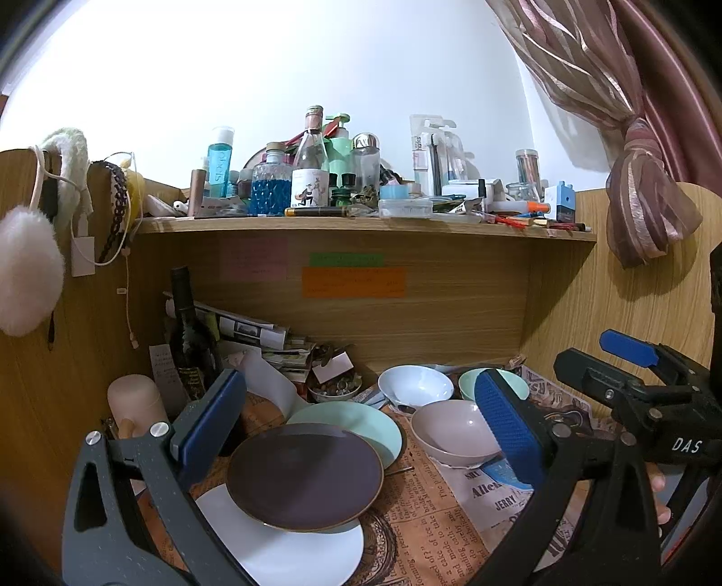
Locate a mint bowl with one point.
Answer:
(469,383)

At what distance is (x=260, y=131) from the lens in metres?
0.470

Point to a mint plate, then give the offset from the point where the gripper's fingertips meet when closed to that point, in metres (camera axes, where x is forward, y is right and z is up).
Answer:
[361,424], offset (0.300, 0.002, -0.191)

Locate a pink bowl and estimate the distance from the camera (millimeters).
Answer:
(451, 435), 387 millimeters

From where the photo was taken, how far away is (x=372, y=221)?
0.312 m

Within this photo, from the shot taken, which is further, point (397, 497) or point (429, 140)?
point (429, 140)

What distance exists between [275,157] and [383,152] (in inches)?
9.99

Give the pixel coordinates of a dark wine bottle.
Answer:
(190, 343)

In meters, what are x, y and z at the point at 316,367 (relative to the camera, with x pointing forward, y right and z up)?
(0.487, -0.081, -0.139)

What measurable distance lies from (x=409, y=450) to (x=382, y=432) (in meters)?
0.057

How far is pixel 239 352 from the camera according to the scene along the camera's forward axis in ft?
1.279

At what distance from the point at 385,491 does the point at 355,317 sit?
34.1cm

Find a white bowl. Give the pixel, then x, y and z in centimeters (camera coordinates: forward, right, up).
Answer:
(415, 386), at (53.4, 11.3, -19.4)

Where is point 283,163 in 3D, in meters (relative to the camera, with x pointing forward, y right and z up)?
(0.342, -0.106, 0.174)

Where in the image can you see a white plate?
(280,541)

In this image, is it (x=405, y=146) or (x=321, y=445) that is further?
(x=405, y=146)

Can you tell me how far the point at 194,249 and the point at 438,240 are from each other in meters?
0.501

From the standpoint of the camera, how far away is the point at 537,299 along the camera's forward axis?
53.7cm

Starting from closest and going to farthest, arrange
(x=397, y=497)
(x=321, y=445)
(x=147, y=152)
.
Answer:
(x=397, y=497) → (x=321, y=445) → (x=147, y=152)

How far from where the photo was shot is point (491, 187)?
14.88 inches

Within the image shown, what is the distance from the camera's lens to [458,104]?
50.4cm

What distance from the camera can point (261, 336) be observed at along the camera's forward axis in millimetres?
412

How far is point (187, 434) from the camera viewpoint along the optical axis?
0.061 meters
